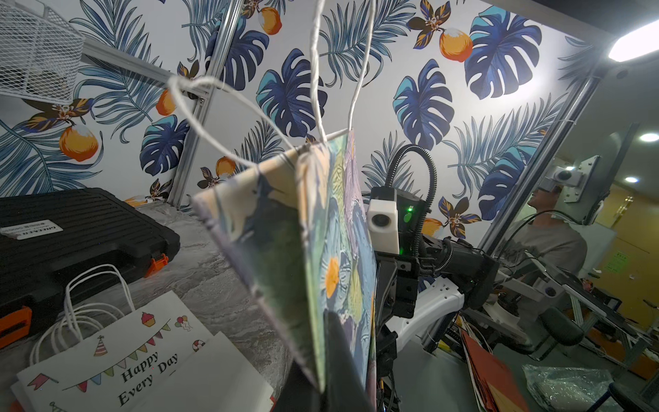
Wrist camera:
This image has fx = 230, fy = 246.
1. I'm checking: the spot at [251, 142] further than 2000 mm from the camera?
No.
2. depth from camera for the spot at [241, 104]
Roughly 811 mm.
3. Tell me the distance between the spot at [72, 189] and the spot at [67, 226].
Roughly 153 mm.
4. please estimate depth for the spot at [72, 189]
Roughly 547 mm.
